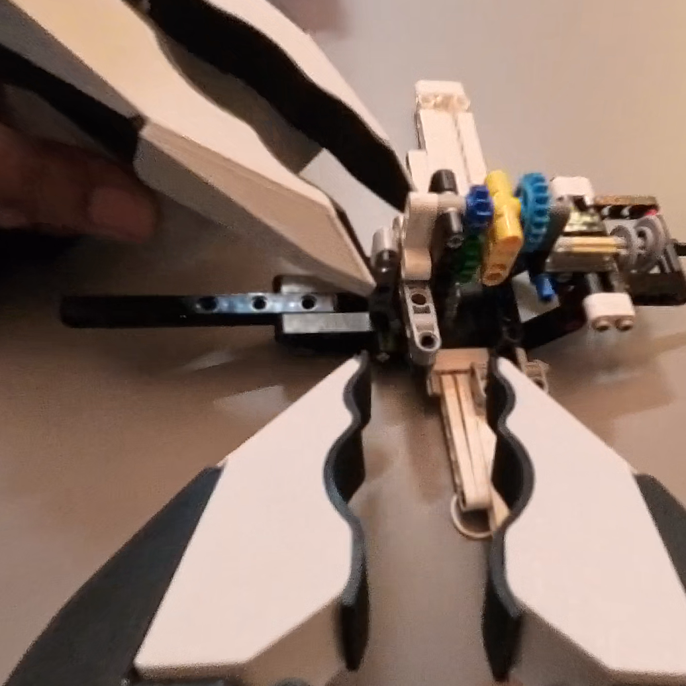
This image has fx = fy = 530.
In camera coordinates, the point at x=163, y=138 has a depth of 5 in.
The vector from the point at x=300, y=653 to the point at x=556, y=289 has a length of 5 in.
A straight line from the point at x=336, y=360 to the point at x=163, y=138 would be 4 in long.
In this photo, of the point at x=36, y=375 and the point at x=538, y=627, the more distant one is the point at x=36, y=375.
The point at x=556, y=289 has a depth from the camera of 7 in.
Along the camera's viewing axis, the point at x=318, y=65 is 7 in out.
In camera coordinates, the point at x=336, y=360 has a depth of 8 in.
